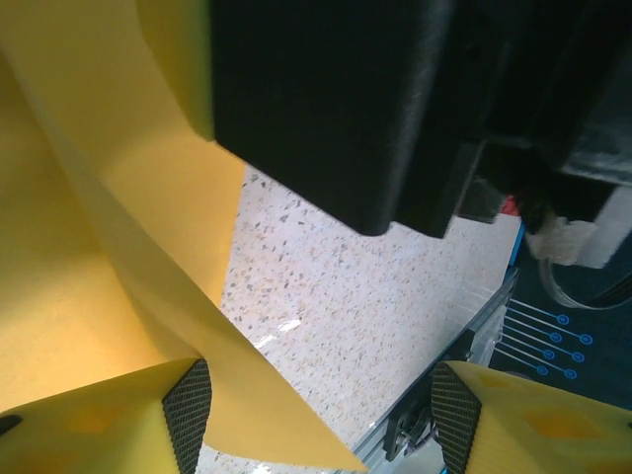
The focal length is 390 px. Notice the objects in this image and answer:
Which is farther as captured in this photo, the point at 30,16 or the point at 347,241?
the point at 347,241

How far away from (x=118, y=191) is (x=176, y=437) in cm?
6.9

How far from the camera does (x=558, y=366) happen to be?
0.62m

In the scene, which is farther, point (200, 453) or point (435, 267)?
point (435, 267)

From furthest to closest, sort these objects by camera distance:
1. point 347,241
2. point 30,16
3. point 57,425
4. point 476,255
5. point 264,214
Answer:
point 476,255, point 347,241, point 264,214, point 30,16, point 57,425

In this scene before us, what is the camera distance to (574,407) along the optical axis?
6.7cm

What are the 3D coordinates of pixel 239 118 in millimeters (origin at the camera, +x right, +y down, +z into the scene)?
(-13, -20, 65)

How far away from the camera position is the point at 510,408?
67mm

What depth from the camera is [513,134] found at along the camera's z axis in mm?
60

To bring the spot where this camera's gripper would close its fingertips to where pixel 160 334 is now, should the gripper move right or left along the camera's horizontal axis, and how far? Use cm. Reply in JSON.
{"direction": "left", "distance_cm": 5.3}

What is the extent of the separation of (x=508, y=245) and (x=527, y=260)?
4.41 inches

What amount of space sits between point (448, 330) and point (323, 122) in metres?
0.43

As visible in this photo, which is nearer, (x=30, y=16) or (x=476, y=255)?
(x=30, y=16)

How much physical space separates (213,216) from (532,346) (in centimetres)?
67.7

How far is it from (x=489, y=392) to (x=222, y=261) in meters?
0.10

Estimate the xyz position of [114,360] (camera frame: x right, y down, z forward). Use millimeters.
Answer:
(-66, 41, 126)

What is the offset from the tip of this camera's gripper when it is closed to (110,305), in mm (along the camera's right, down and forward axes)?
(-65, -13, 25)

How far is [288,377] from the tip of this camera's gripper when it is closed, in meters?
0.13

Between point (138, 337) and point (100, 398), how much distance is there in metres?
0.06

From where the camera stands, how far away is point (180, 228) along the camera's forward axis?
0.422ft

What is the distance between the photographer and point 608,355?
0.57 m

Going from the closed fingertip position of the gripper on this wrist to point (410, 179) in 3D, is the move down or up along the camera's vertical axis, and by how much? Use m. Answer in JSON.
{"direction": "up", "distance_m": 0.044}

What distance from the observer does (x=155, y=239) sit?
0.402 ft

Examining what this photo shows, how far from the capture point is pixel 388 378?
1.103 ft

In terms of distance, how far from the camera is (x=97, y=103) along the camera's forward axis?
0.321 ft

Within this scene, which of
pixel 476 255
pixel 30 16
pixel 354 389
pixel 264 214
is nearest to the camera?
pixel 30 16

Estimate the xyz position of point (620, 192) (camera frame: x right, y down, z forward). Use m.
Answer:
(0.047, -0.007, 0.059)
